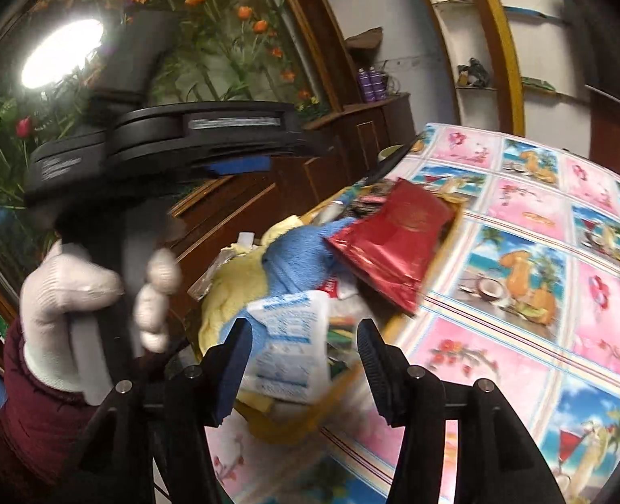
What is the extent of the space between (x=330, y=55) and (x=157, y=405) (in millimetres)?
1621

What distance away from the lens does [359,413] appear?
0.511 feet

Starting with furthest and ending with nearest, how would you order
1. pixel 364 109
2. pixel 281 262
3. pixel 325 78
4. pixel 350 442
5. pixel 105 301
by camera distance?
pixel 364 109 → pixel 325 78 → pixel 281 262 → pixel 350 442 → pixel 105 301

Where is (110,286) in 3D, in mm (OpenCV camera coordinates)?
(-88, 15, 83)

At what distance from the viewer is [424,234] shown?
0.182 m

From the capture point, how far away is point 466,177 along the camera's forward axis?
34.4cm

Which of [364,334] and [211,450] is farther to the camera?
[211,450]

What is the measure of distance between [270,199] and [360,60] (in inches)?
42.06

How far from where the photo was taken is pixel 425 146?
1.473ft

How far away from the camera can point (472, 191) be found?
312 millimetres

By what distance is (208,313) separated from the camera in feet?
0.630

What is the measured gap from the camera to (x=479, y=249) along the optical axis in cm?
23.2

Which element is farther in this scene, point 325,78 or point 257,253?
point 325,78

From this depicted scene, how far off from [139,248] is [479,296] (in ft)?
0.855

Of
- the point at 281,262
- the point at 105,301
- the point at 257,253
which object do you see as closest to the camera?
the point at 105,301

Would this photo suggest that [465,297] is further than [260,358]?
Yes

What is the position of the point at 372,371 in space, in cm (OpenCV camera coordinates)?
(2.6, 4.9, 9.3)

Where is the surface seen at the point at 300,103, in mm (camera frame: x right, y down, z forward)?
(-45, -745, 1090)

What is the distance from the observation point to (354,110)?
1189mm

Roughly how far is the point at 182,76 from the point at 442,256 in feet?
3.452

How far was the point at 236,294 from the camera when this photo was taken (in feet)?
0.702

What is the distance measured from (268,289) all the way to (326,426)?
122 millimetres

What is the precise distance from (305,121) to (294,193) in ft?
1.233
